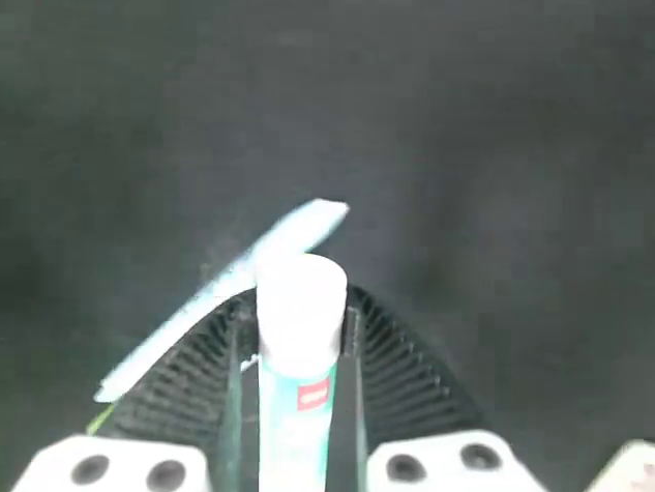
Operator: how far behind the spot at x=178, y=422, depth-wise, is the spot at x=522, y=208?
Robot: 11.4 cm
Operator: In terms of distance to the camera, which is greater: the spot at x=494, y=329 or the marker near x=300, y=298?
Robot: the spot at x=494, y=329
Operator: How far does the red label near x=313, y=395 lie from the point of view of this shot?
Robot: 12.7 cm
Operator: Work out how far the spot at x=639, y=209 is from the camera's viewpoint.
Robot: 19.6 cm
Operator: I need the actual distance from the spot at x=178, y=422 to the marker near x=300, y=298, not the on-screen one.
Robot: 4.3 cm
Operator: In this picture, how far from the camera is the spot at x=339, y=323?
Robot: 12.1 cm
